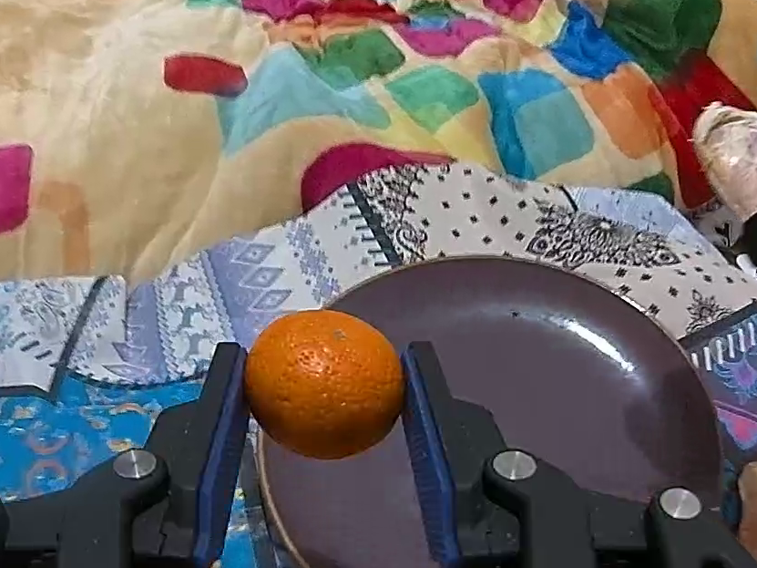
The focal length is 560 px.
To get to the small orange at [323, 379], which way along the depth axis does the dark purple plate at [581, 379] move, closer to the camera or farther from it? closer
Is the small orange at [323, 379] less broad than 2 centimetres? No
I need the small orange at [323, 379] at the dark purple plate at [581, 379]. Do I move it left or right in the picture? right
